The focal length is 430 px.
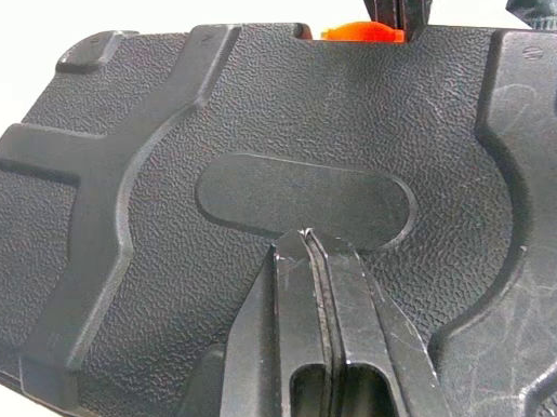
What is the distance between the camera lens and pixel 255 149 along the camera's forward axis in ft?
0.413

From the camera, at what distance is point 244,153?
0.126 m

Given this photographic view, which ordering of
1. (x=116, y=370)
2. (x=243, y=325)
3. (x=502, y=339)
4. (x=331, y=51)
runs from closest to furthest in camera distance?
1. (x=243, y=325)
2. (x=502, y=339)
3. (x=116, y=370)
4. (x=331, y=51)

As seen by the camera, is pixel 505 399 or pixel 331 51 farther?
pixel 331 51

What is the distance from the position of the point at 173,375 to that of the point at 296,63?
3.90 inches

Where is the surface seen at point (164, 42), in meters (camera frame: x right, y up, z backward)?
(-0.042, 0.062, -0.161)

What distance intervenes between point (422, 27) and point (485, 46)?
0.020 m

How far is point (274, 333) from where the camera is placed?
0.064 metres

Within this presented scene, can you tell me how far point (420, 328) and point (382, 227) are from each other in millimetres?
26

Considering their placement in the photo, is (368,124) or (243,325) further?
(368,124)

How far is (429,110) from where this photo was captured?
11.9 cm

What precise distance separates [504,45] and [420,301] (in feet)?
0.255

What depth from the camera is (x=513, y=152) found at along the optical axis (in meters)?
0.107

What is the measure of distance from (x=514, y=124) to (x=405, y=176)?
30 millimetres

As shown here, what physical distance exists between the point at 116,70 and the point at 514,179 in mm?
140

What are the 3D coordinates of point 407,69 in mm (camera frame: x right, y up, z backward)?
(38, 41, -127)

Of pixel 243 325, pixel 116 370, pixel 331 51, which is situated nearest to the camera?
pixel 243 325

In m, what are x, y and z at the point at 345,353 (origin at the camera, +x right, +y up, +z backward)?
(0.010, -0.021, -0.060)

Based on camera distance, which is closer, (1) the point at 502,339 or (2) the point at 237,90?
(1) the point at 502,339

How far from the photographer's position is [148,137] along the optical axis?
0.456 ft

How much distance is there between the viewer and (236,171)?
12.4cm

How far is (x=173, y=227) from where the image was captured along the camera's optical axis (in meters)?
0.122

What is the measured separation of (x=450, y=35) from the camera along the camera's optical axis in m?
0.129
